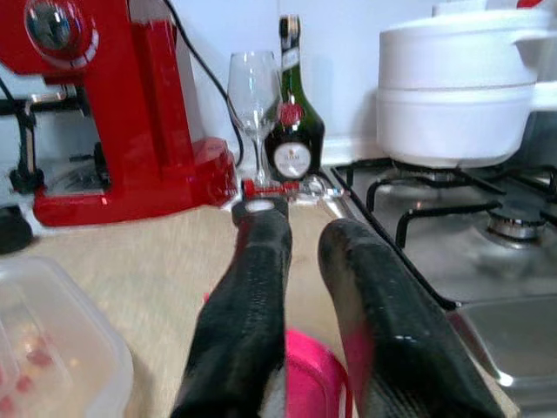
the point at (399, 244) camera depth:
34 cm
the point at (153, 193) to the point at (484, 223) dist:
39 cm
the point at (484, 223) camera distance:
36 cm
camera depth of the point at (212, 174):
48 cm
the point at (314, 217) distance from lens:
44 cm
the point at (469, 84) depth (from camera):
40 cm
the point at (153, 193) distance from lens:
45 cm
